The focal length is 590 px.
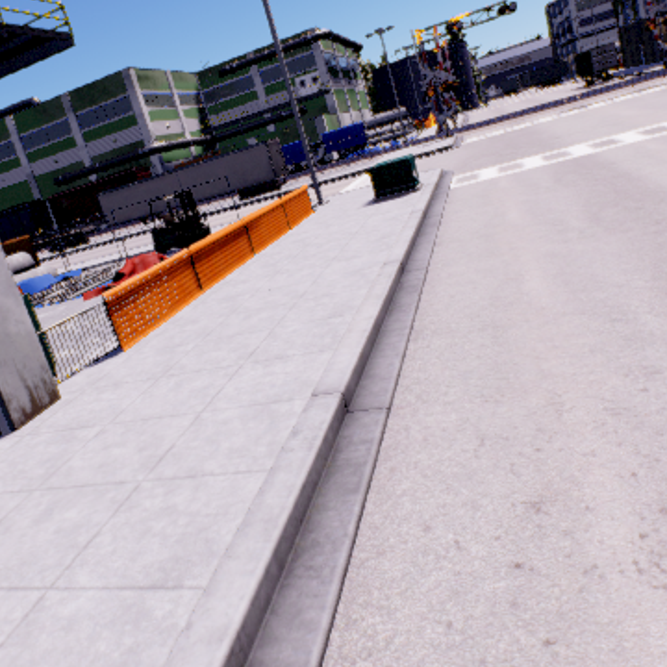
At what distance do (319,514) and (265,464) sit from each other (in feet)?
2.28

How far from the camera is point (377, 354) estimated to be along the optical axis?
7.13 m

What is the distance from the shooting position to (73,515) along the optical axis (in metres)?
4.90

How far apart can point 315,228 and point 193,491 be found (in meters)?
13.2

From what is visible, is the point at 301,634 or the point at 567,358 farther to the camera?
the point at 567,358

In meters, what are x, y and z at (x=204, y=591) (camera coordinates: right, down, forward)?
(-0.79, 1.53, 3.62)

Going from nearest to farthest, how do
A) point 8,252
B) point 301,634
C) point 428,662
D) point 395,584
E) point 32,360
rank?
point 428,662 < point 301,634 < point 395,584 < point 32,360 < point 8,252

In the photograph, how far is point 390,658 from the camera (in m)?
3.27

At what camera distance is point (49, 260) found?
42923 mm

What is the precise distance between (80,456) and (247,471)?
223 cm

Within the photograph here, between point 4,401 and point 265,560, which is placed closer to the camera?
point 265,560

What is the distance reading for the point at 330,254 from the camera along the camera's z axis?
12770mm

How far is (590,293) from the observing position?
743 centimetres

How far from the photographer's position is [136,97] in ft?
187

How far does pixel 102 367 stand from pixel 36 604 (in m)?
5.53

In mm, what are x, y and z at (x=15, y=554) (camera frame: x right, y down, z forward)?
(-2499, 1723, 4550)

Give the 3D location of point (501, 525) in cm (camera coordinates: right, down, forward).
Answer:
(104, 120, 402)

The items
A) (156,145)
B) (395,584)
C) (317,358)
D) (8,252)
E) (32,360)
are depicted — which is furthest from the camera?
(156,145)

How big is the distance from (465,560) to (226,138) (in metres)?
72.8

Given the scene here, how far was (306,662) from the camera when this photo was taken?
3272 millimetres

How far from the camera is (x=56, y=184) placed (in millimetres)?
61174

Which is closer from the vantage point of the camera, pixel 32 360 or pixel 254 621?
pixel 254 621

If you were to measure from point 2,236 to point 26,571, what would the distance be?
233ft
